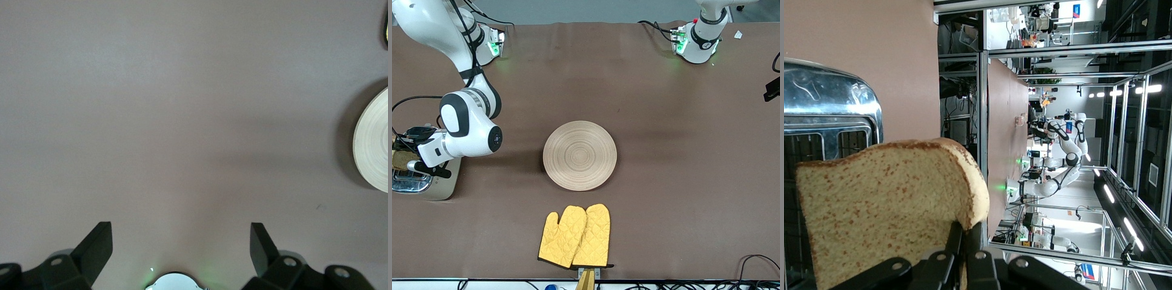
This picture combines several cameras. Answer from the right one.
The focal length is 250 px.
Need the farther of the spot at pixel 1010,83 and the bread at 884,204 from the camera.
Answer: the spot at pixel 1010,83
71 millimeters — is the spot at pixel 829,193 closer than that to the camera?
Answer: no
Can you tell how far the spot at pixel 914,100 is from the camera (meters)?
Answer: 0.669 meters
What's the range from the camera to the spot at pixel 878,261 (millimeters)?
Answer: 161 millimeters
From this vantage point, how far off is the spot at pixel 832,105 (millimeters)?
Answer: 213 millimeters
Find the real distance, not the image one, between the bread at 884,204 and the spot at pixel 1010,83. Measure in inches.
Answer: 77.7 inches
